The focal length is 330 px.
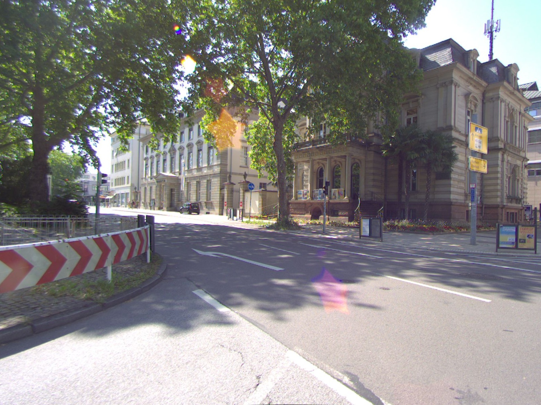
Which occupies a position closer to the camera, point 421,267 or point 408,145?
point 421,267

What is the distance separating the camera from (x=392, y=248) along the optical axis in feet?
39.1

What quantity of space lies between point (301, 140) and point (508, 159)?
1858 cm

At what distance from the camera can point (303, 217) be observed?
2926 cm

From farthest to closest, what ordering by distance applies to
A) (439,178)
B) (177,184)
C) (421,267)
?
(177,184) > (439,178) > (421,267)

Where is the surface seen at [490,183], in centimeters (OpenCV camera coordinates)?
(1874, -157, 2723)

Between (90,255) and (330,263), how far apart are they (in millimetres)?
5412

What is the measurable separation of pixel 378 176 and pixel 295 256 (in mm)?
20614

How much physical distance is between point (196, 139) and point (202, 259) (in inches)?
1665

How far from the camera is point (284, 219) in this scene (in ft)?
77.1

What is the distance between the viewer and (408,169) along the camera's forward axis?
88.9 feet

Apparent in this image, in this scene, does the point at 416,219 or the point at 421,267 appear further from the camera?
the point at 416,219

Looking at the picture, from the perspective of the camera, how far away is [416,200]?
26.0 metres

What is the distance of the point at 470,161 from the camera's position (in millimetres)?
14764

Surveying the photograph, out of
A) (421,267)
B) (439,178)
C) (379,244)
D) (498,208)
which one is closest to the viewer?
(421,267)

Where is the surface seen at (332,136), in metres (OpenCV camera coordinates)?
(4.94, -5.06, 26.18)

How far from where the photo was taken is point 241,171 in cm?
4622

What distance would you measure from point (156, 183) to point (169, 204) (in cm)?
559

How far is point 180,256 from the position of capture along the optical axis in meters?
9.98

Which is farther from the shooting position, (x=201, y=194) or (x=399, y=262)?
(x=201, y=194)

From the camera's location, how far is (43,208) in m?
18.4

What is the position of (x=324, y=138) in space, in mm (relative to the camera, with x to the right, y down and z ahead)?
(4746, -5391, 28957)

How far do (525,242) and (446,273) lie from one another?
8344 mm
